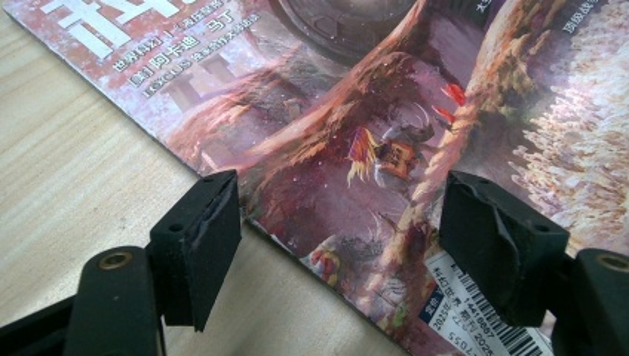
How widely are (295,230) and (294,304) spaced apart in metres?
0.02

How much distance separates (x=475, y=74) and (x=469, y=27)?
1.27 inches

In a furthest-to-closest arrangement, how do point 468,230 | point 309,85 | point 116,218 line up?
point 309,85 > point 116,218 > point 468,230

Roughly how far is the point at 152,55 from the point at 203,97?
3.3cm

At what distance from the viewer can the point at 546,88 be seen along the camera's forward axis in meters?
0.13

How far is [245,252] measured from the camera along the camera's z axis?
0.345 feet

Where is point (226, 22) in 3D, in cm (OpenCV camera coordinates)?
(-4.0, -7.1, 14.6)

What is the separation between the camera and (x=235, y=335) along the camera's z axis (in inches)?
3.71

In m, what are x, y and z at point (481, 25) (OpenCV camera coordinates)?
(0.079, -0.072, 0.151)

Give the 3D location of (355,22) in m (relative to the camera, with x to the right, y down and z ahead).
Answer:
(0.018, -0.068, 0.141)

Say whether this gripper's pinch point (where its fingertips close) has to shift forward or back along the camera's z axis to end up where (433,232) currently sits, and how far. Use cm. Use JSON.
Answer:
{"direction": "back", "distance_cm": 1.7}

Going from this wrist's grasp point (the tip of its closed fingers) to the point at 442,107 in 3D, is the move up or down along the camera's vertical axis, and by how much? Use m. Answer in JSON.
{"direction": "up", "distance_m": 0.034}

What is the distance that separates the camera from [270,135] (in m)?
0.12

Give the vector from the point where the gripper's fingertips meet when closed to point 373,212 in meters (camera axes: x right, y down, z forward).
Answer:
(0.011, 0.004, -0.003)

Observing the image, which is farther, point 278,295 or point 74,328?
point 278,295

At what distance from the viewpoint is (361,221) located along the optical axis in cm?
10.9

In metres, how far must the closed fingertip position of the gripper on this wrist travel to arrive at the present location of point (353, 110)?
0.03

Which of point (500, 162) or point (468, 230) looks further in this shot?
point (500, 162)

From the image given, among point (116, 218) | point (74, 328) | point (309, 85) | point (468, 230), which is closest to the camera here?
point (74, 328)

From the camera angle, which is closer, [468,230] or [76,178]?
[468,230]

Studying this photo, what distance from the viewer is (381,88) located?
12.3cm

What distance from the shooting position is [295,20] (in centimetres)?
14.6

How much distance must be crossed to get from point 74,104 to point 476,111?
0.505 feet

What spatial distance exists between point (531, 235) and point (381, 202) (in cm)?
5.3

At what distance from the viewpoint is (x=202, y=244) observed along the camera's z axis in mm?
68

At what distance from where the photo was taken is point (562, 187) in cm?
10.5

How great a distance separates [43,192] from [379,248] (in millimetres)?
114
